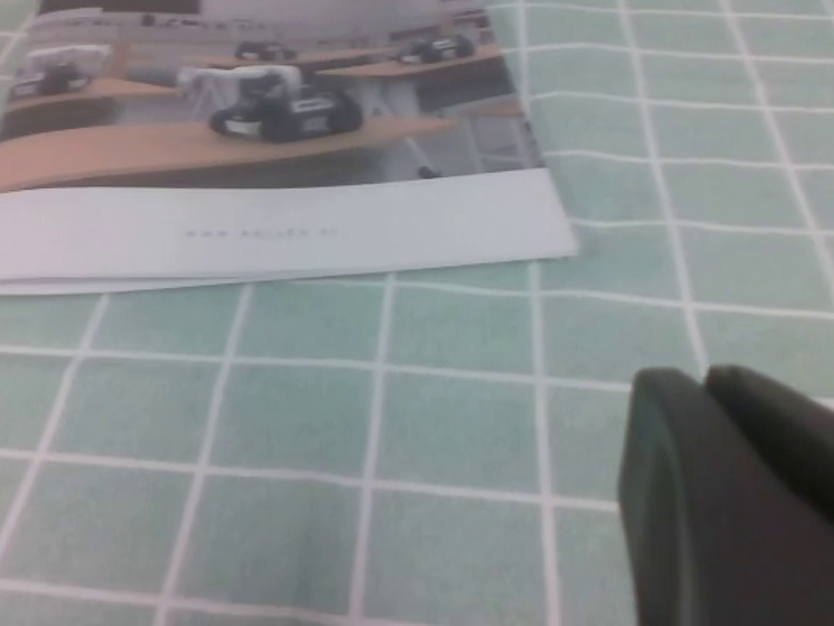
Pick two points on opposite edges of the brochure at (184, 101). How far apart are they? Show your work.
Actual span ≈ 21.3 cm
Edges: (4, 110), (513, 86)
Span in pixels = √((513 - 4)² + (110 - 86)²) = 510 px
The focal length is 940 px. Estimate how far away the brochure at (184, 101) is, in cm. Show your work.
Distance from the camera = focal length · actual span / span in pixels = 940 · 21.3 / 510 = 39.3 cm
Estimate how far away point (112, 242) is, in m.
0.331
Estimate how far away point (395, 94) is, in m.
0.398
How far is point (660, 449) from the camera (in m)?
0.101
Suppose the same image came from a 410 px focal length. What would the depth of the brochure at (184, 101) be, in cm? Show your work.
Distance from the camera = focal length · actual span / span in pixels = 410 · 21.3 / 510 = 17.1 cm
